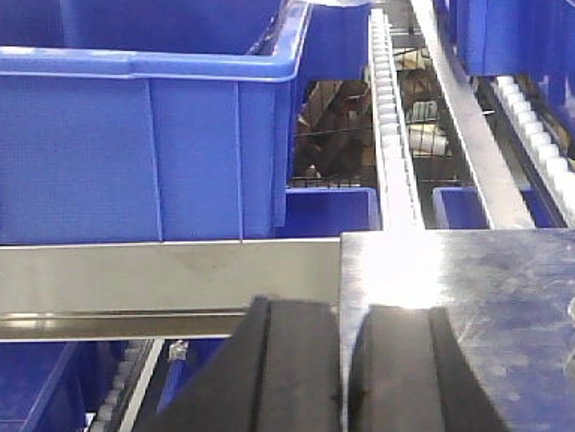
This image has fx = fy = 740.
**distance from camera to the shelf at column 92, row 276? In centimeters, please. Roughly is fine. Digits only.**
62

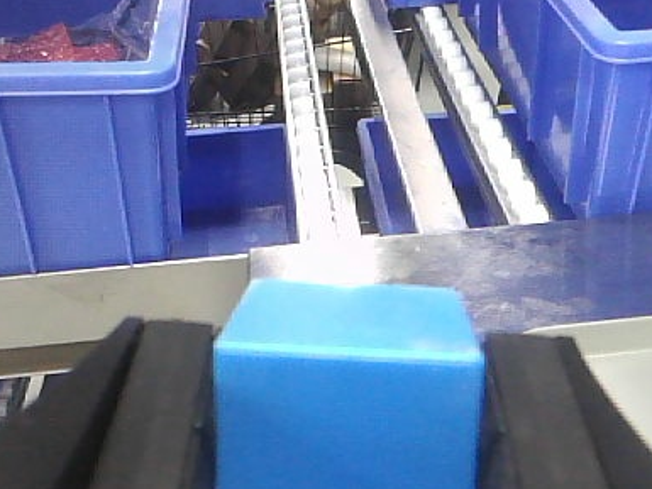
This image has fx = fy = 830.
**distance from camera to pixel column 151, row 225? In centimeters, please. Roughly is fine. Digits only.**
54

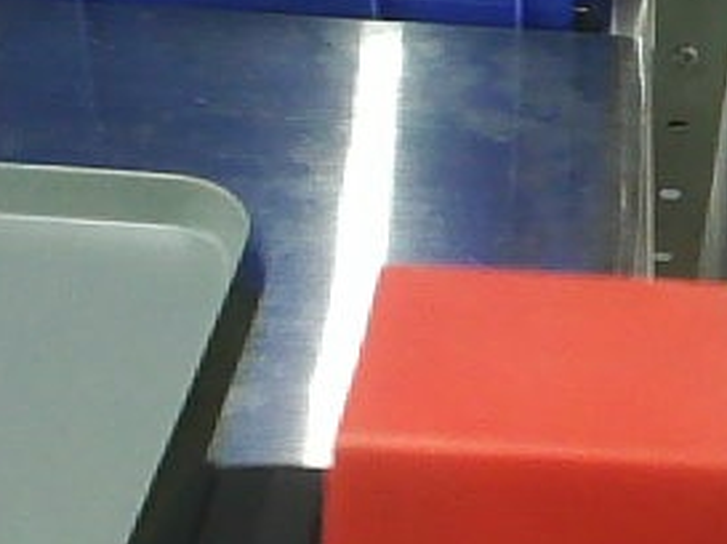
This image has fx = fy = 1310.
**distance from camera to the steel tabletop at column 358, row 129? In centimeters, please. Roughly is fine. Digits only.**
52

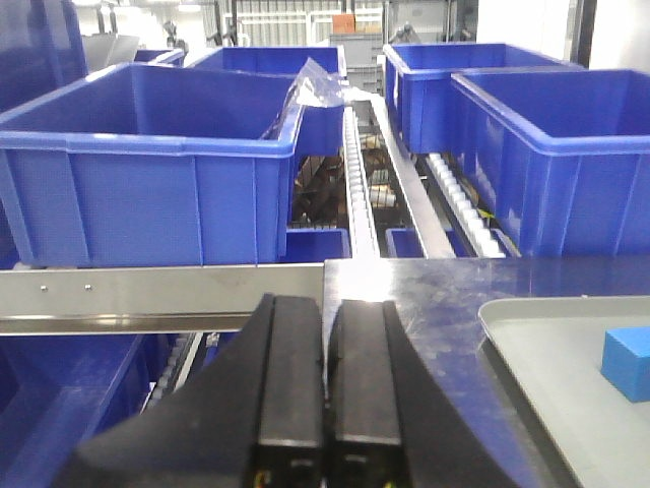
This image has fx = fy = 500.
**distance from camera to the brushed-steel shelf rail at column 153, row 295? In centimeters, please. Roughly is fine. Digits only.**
60

